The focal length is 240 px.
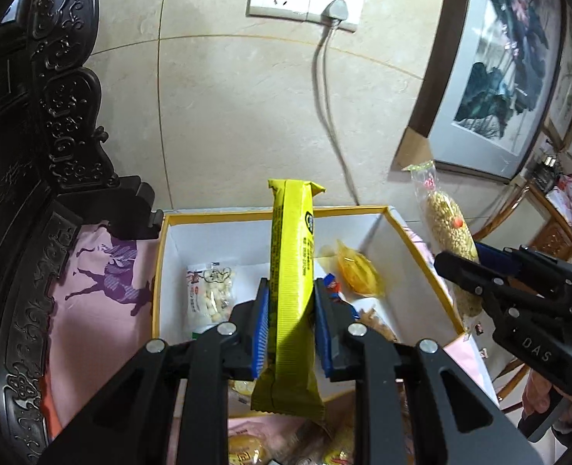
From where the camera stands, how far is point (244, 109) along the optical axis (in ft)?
1.123

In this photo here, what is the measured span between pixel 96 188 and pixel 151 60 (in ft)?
0.711

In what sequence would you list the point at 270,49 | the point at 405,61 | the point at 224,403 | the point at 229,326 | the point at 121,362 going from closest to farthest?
1. the point at 224,403
2. the point at 229,326
3. the point at 121,362
4. the point at 270,49
5. the point at 405,61

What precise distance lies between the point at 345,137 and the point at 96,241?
1.698ft

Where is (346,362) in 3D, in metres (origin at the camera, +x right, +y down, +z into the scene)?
(0.019, 0.042, 0.067)

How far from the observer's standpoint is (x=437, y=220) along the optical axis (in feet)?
0.432

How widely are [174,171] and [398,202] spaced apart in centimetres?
54.8

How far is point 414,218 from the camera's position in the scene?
25.83 inches

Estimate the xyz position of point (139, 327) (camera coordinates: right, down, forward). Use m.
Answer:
(-0.205, 0.134, 0.266)

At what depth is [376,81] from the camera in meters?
0.338

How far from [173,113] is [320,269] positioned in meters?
0.356

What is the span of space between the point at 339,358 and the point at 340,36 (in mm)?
410

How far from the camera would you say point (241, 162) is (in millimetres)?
414

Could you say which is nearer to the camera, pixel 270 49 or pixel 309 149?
pixel 270 49

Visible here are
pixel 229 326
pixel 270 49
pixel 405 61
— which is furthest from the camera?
pixel 405 61

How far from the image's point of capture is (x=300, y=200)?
125 millimetres

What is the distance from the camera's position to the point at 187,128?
0.341 m

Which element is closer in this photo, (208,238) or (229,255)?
(208,238)

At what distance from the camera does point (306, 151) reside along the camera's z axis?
425mm

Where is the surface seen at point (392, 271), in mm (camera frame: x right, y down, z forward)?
(168, 62, 344)

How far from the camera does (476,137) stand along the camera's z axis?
0.425 meters

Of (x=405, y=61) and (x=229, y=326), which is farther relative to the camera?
(x=405, y=61)

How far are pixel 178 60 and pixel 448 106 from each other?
50.3 cm
